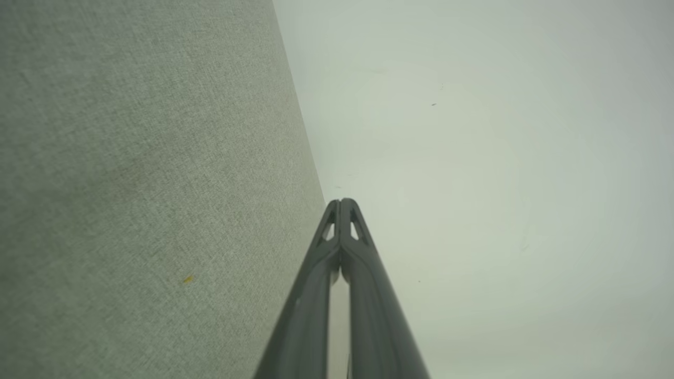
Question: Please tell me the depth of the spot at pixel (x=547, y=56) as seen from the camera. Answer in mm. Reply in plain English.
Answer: That's 400 mm.

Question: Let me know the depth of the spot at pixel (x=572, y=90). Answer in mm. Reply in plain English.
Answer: The spot at pixel (x=572, y=90) sits about 416 mm away.

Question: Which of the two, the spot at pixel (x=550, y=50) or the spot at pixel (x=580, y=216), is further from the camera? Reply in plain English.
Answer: I think the spot at pixel (x=580, y=216).

